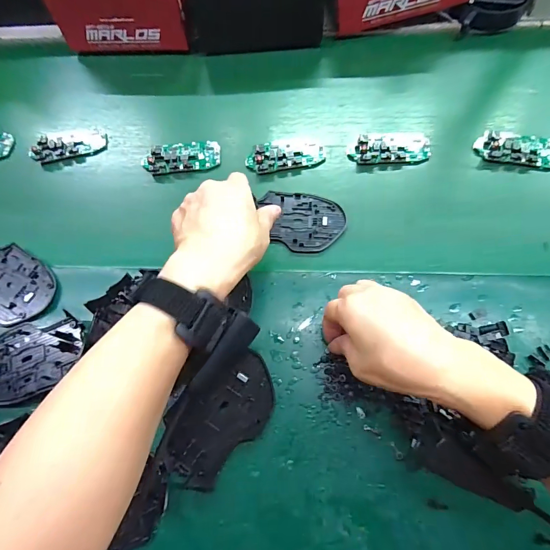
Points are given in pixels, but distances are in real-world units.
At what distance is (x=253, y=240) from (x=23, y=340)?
0.261 m

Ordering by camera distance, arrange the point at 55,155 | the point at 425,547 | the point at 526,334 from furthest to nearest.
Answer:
the point at 55,155 > the point at 526,334 > the point at 425,547

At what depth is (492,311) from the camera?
1.098 feet

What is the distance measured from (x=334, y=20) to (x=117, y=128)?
0.340 meters

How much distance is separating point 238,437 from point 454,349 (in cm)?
19.1

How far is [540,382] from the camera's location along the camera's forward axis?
222 mm

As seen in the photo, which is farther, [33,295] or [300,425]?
[33,295]

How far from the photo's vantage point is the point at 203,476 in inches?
11.51

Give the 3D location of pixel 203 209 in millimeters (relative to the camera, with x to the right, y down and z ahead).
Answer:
(-55, -51, 270)

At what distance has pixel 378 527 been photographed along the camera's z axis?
0.899ft

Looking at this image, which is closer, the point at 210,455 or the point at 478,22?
the point at 210,455

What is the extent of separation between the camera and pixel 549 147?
0.413m

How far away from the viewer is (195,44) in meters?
0.516

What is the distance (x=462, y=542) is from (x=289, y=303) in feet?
0.786

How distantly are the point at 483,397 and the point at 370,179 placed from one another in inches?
11.49

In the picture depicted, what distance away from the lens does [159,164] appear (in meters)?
0.428

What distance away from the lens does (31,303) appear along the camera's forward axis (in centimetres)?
35.8

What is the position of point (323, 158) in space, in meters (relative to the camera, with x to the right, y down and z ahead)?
(0.060, -0.145, 0.431)

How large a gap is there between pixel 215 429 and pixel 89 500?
0.433 feet

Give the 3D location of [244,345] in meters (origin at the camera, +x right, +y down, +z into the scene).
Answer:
(-0.025, 0.057, 0.283)

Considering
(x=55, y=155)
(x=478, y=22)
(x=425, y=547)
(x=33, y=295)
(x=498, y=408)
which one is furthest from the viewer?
(x=478, y=22)

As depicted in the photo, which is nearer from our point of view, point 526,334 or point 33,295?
point 526,334

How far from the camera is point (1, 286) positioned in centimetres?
36.8
